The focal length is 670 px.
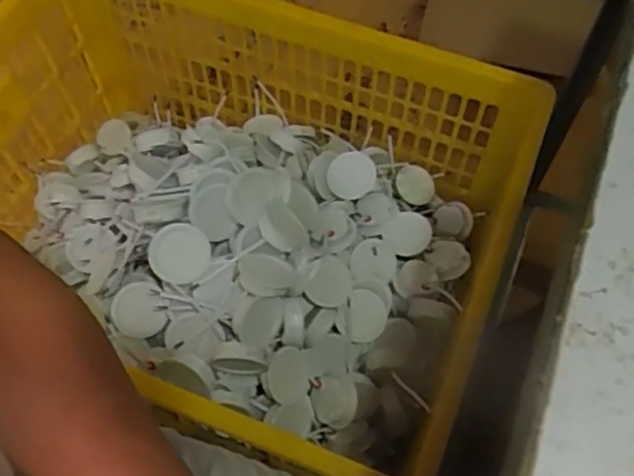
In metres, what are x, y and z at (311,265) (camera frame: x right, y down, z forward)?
(-0.006, 0.034, 0.820)

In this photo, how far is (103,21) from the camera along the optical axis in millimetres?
1161

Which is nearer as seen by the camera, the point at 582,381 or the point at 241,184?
the point at 582,381

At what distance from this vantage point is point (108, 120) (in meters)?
1.315

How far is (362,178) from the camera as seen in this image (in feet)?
3.156

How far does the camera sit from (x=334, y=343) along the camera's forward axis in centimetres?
89.2

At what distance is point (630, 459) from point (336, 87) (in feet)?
2.713

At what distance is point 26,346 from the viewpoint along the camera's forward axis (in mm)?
304

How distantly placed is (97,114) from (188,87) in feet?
0.610

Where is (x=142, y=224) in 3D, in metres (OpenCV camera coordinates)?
(-0.222, -0.018, 0.850)

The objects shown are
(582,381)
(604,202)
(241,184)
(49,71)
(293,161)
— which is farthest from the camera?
(49,71)

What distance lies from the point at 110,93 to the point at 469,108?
0.689 m

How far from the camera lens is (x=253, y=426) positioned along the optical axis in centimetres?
71.1

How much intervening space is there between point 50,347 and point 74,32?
99.6 cm

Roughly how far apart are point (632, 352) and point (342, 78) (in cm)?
75.1

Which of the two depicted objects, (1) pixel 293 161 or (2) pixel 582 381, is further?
(1) pixel 293 161

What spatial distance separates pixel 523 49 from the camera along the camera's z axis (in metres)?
1.277

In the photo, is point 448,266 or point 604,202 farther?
point 448,266

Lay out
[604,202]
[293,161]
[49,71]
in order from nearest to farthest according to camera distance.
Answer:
[604,202] → [293,161] → [49,71]

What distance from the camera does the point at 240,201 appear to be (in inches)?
32.49

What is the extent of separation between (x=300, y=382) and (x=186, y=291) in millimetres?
183

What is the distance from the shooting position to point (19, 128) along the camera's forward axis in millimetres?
1119

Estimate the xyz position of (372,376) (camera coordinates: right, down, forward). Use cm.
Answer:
(7.7, 19.1, 91.5)
